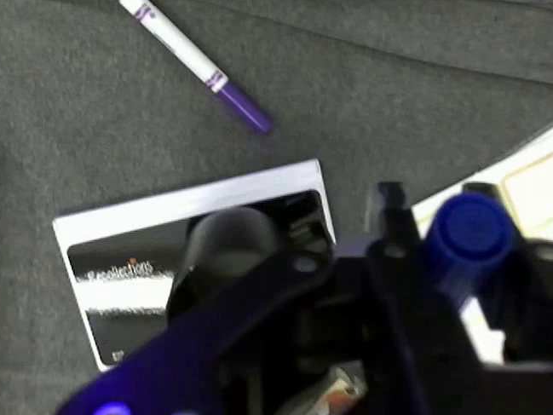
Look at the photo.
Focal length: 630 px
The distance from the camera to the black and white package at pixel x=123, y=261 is 17.9 inches.
